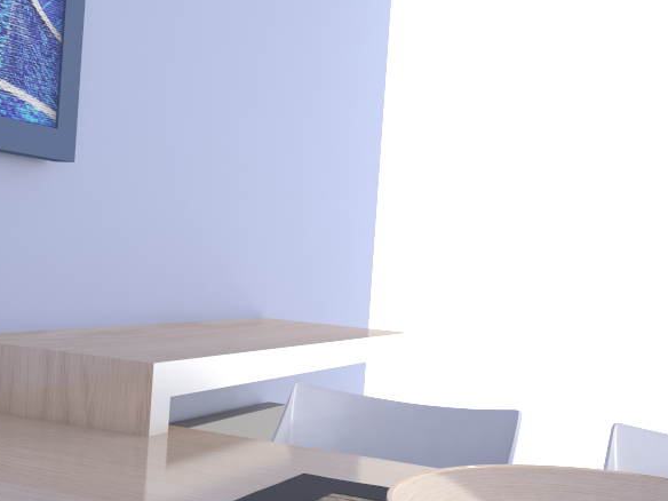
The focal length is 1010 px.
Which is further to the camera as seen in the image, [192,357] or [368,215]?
[368,215]

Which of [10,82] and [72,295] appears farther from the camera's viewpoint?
[72,295]

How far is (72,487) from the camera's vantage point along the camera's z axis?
4.19 feet

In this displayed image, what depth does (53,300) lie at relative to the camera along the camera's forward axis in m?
2.13

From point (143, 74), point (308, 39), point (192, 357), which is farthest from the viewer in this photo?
point (308, 39)

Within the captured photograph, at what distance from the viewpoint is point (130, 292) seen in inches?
94.0

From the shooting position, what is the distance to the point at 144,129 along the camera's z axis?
240cm

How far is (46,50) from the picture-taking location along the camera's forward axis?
1.96m

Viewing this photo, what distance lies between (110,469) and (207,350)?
0.56m

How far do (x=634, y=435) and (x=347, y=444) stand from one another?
1.72 feet

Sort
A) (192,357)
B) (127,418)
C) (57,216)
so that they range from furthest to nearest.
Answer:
1. (57,216)
2. (192,357)
3. (127,418)

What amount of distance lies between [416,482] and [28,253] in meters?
1.20

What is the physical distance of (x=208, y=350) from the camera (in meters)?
1.94

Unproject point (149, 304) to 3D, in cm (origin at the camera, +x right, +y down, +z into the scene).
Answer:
(-45, 13, 247)

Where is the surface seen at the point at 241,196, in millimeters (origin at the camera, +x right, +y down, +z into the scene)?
(-262, -154, 2867)

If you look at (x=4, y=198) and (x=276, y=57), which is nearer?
(x=4, y=198)

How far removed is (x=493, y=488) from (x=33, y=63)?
124 centimetres

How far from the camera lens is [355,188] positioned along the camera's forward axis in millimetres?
3638

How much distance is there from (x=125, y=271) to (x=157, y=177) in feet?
0.84

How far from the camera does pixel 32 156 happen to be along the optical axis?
1963 mm

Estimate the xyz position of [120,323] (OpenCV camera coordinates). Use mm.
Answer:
(-502, 171, 2357)

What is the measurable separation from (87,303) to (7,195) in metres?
0.36

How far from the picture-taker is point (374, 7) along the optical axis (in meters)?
3.70
